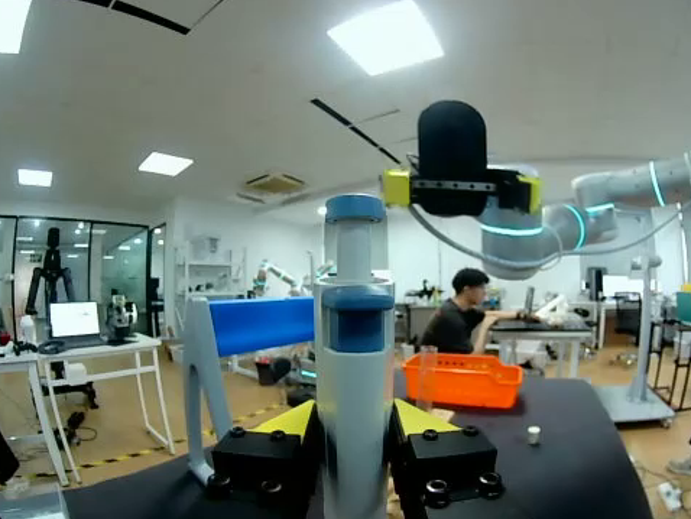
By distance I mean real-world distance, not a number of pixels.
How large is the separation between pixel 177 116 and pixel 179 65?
752 millimetres

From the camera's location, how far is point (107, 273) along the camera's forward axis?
4.354 meters

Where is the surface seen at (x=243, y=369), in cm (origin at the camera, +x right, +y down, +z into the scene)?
(-124.0, 130.5, 339.5)

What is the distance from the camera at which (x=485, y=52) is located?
1670mm

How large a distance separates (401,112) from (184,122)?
2078 mm

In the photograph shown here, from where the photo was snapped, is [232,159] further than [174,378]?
Yes

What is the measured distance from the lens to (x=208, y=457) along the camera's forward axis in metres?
0.395

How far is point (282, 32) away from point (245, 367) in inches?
140.76

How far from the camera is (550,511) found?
0.214 metres

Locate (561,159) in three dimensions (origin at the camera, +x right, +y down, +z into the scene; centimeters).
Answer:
(273.4, -135.5, 307.6)

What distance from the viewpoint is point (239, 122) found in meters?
2.672

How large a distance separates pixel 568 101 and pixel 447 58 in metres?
1.272

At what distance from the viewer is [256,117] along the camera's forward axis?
2.642 m

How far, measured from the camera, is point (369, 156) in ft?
12.023

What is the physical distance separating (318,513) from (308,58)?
7.896 ft

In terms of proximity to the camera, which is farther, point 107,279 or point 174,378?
point 107,279

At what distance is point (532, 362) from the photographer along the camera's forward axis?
2.407 meters

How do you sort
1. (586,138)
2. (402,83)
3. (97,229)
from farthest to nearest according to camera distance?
(97,229)
(586,138)
(402,83)

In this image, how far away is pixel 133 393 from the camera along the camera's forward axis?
2323 mm

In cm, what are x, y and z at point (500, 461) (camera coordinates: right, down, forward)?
(24.6, 31.3, 36.0)

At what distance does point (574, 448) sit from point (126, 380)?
3842 mm

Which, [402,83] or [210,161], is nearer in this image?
[402,83]

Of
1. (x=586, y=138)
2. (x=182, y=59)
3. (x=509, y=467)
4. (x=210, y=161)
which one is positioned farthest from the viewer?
(x=210, y=161)
